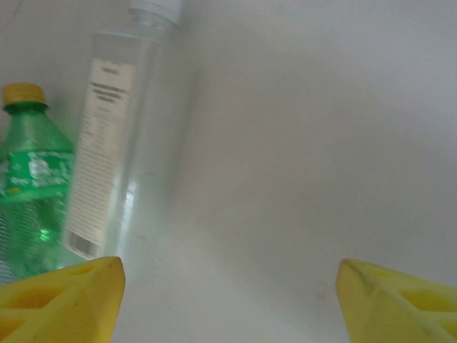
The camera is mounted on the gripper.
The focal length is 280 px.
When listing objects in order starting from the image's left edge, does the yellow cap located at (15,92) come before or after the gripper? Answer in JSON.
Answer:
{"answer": "before"}
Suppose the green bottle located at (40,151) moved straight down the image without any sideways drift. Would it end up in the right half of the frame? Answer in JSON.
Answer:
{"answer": "no"}
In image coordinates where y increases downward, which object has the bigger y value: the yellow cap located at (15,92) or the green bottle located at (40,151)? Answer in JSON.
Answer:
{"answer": "the green bottle"}
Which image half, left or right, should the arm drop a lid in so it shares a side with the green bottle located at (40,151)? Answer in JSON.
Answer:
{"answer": "left"}
